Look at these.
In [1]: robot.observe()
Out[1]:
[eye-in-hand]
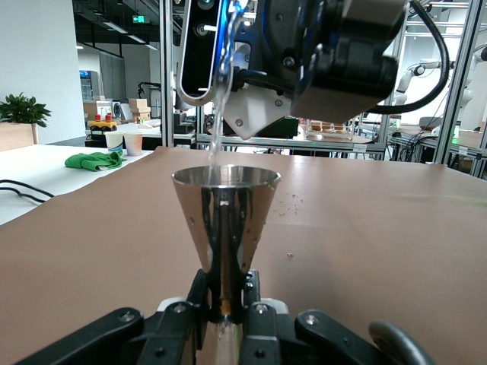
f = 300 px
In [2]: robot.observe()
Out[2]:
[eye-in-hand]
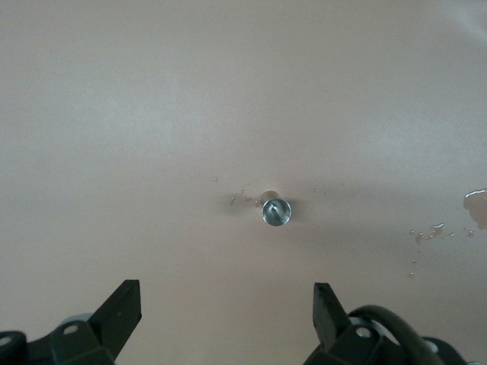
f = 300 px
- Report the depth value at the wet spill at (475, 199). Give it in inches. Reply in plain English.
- About 23.7 in.
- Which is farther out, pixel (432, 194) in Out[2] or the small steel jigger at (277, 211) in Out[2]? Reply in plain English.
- Probably pixel (432, 194) in Out[2].
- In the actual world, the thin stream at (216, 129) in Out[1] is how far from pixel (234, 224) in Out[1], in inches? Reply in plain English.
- That's roughly 3.9 in.
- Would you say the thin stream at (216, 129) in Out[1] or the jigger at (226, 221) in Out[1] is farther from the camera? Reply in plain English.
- The thin stream, I'd say.
